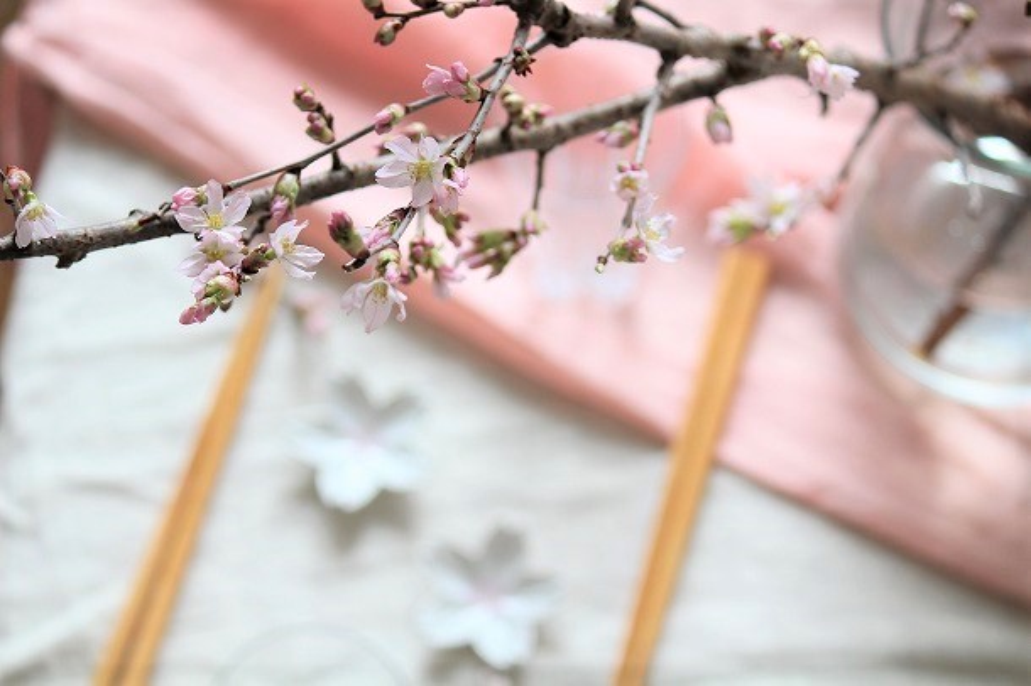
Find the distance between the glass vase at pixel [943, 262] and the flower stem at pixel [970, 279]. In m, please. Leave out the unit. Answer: 0.017
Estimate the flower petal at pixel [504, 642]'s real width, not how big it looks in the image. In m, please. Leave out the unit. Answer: 0.021
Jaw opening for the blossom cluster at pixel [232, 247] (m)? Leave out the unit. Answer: 0.038
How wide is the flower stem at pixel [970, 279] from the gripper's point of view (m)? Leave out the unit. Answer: 0.007
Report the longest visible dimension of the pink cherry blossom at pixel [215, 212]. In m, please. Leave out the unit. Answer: 0.021
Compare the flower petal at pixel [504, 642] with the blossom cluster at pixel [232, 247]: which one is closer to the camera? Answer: blossom cluster
